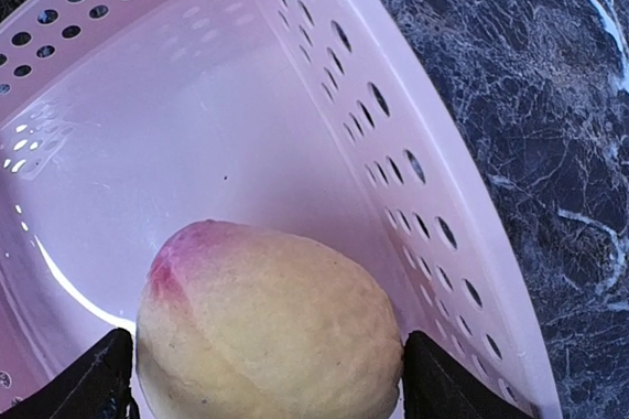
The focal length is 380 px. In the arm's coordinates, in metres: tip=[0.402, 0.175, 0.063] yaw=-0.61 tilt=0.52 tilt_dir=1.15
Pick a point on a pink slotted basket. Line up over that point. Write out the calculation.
Pink slotted basket: at (228, 76)
Where the gripper would land: (267, 354)
Offset right in the picture ~ -0.019 m
Offset up in the picture ~ 0.089 m
Picture right, in the arm's axes = (cos(yaw), sin(yaw)) = (cos(-0.61), sin(-0.61)) = (0.820, -0.573)
Picture up, in the arm's axes = (-sin(yaw), cos(yaw)) = (0.573, 0.820)
Move = offset right * picture right + offset up * picture up = -0.019 * (0.820, -0.573) + 0.089 * (0.573, 0.820) = (0.035, 0.084) m
Target = tip + move = (0.402, 0.175) + (0.035, 0.084) = (0.437, 0.259) m
Length of the move = sqrt(0.035**2 + 0.084**2) = 0.091 m
Lined up already (within 0.02 m)? 0.091 >= 0.02, so no
